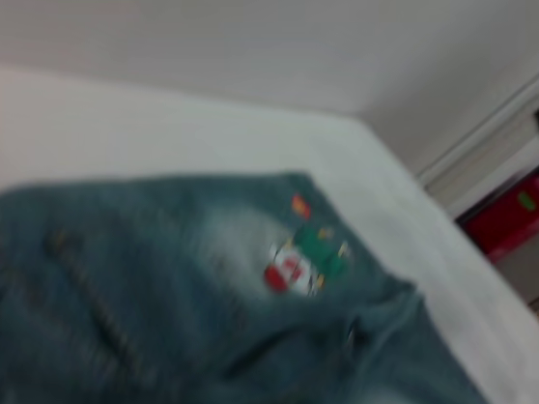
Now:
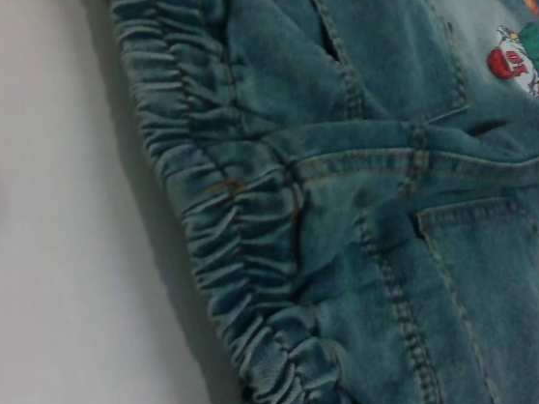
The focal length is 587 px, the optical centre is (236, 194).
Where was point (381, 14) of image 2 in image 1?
[150, 278]
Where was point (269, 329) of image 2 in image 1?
out of view
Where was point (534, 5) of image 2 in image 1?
[304, 207]
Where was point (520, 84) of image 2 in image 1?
[298, 288]
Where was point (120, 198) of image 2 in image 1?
out of view
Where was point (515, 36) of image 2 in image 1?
[288, 245]
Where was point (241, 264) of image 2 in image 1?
out of view
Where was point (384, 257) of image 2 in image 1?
out of view
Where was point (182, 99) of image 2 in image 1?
out of view
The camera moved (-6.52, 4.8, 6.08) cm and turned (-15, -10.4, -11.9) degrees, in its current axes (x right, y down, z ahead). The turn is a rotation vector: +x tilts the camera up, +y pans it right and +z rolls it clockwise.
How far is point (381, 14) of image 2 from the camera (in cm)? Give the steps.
Same point in image 1: (150, 278)
Lens distortion: small
Corrected for the turn = (150, 278) rotated by (15, 10.4, 11.9) degrees = (258, 116)
Disparity in x = 258 - 381 = -123 px
Pixels from centre = 258 - 236 = 22 px
Depth = (focal length × move right - pixels from centre × move ahead) / disparity = (587 × (-6.52) - 22 × 6.08) / (-123) = (-3827.24 - 133.76) / (-123) = -3961 / (-123) = 32.2 cm
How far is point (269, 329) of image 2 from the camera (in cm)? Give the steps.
Same point in image 1: out of view, so can't triangulate
Depth ≈ 20.1 cm
